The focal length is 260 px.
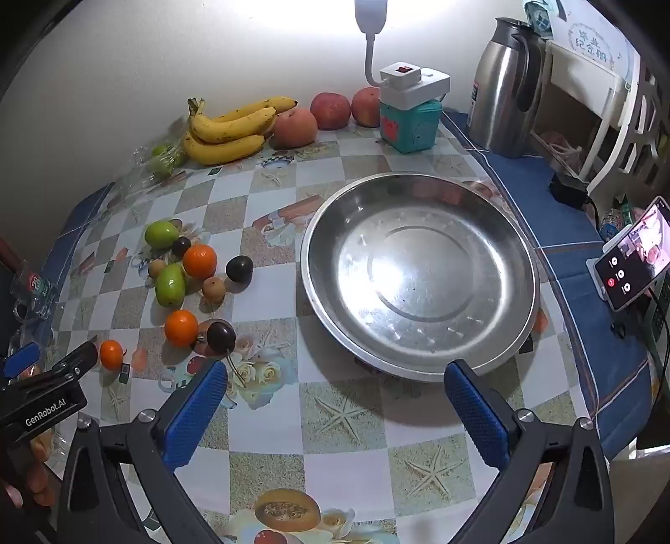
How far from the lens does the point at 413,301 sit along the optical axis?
231 millimetres

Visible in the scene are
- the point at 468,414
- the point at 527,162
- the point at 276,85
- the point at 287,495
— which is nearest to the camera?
the point at 468,414

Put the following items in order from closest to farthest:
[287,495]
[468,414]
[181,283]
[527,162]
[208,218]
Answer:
1. [468,414]
2. [287,495]
3. [181,283]
4. [208,218]
5. [527,162]

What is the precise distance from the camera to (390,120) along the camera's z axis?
318 mm

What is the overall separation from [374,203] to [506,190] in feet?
0.708

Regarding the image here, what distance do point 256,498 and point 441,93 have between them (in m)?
0.519

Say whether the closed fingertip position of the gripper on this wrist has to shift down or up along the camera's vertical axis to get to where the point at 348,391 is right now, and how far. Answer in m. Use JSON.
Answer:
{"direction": "down", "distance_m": 0.048}

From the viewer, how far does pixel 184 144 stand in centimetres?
36.3

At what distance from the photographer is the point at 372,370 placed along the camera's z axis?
203 millimetres

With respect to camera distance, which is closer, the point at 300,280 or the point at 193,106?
the point at 300,280

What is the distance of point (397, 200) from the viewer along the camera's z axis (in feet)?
0.930

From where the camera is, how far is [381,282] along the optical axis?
0.243 metres

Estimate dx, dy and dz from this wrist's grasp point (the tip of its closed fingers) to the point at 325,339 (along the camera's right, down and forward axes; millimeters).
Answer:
(-8, 9, 91)

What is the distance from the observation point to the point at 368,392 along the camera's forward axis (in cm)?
19.4

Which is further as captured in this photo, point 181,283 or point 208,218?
point 208,218

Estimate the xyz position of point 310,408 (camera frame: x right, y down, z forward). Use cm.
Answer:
(-1.9, 9.8, 19.2)

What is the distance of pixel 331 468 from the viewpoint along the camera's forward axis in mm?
165

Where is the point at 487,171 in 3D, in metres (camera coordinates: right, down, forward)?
(0.241, -0.182, 0.319)

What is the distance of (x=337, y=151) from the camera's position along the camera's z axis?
0.358 meters

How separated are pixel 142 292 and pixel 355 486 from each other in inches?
12.76

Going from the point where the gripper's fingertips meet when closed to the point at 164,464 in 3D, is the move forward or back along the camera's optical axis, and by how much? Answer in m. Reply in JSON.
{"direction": "back", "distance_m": 0.085}

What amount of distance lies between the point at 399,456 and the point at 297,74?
1.945 ft

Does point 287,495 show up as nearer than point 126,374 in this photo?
Yes

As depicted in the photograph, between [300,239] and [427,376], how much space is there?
192 mm

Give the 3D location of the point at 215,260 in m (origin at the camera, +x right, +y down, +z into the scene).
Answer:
(-0.128, -0.029, 0.257)

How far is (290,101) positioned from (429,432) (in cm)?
51.3

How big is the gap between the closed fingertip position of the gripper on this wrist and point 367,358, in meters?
0.055
